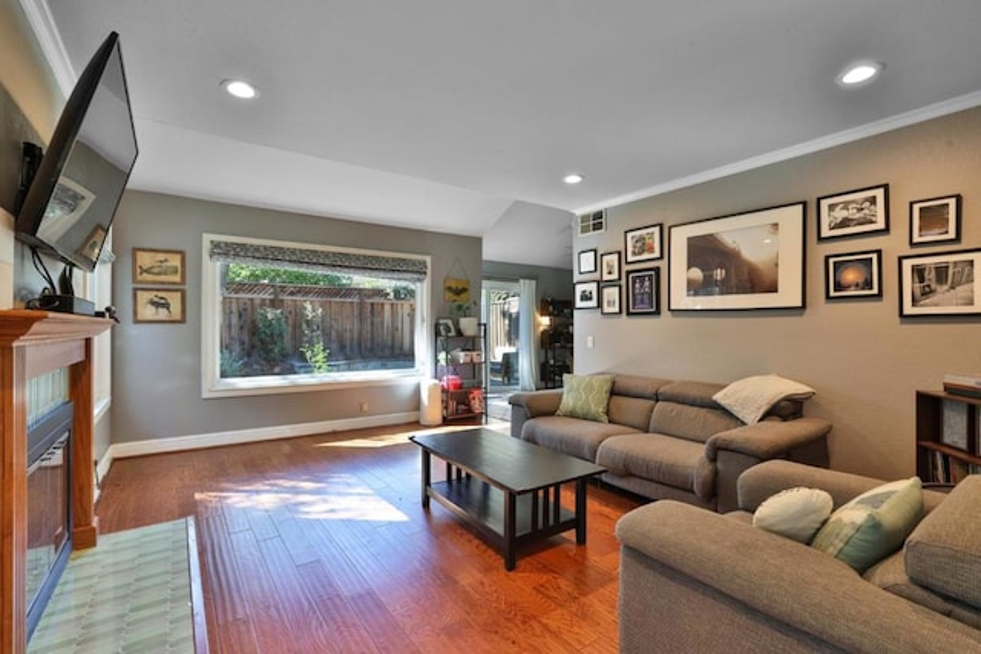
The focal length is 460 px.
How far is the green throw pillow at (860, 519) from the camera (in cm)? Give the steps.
Edge pixels: (814, 548), (919, 479)
Actual size ≈ 34.1 cm
Size in pixels = √((919 − 814)² + (548 − 479)²) = 126 px
Distance from the camera = focal length × actual size / size in pixels = 460 × 34.1 / 126 = 124.5 cm
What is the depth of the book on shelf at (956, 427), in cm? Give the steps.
Edge pixels: (955, 401), (954, 446)
Actual size ≈ 23.5 cm
Size in pixels = √((955 − 954)² + (446 − 401)²) = 45 px
Distance from the camera = focal length × actual size / size in pixels = 460 × 23.5 / 45 = 240.2 cm
